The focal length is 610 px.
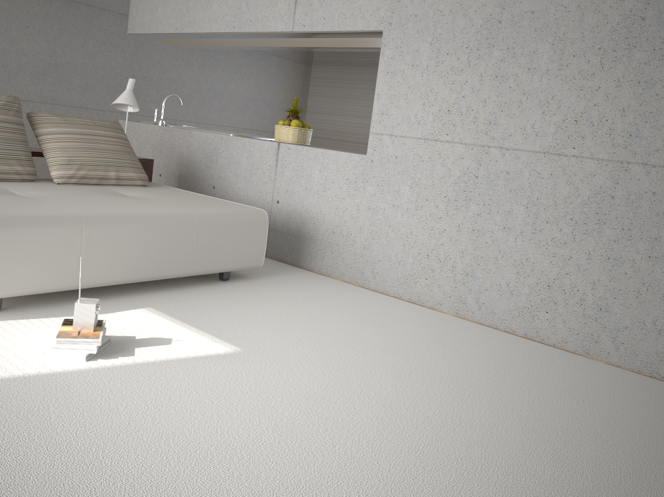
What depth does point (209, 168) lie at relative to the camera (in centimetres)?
583

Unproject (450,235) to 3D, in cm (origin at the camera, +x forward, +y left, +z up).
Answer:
(426, -83, 10)

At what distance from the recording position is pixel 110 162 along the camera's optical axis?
4722mm

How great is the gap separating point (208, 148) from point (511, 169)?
10.00 ft

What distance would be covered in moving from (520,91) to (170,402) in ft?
9.31

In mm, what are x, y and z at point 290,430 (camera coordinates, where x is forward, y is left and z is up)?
(2358, 155, -679)

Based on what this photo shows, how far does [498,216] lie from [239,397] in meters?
2.23

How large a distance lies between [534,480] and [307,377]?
42.2 inches

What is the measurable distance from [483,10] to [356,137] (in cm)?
579

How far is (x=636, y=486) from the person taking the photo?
2.29 m

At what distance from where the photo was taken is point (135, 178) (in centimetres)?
487

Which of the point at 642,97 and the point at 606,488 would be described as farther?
the point at 642,97

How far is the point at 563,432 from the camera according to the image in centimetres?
265

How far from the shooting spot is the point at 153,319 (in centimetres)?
338

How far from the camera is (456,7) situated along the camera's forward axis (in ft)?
13.5

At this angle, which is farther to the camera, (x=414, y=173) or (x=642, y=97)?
(x=414, y=173)

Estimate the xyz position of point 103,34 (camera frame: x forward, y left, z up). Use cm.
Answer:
(730, 279, 261)

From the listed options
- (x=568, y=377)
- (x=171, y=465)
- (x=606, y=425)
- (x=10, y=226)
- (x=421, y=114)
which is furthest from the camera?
(x=421, y=114)

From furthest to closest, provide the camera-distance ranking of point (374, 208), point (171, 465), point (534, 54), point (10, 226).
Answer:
point (374, 208)
point (534, 54)
point (10, 226)
point (171, 465)

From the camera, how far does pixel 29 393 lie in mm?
2373

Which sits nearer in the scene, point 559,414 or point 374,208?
point 559,414

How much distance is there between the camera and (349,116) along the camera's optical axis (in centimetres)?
981

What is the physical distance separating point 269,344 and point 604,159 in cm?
223
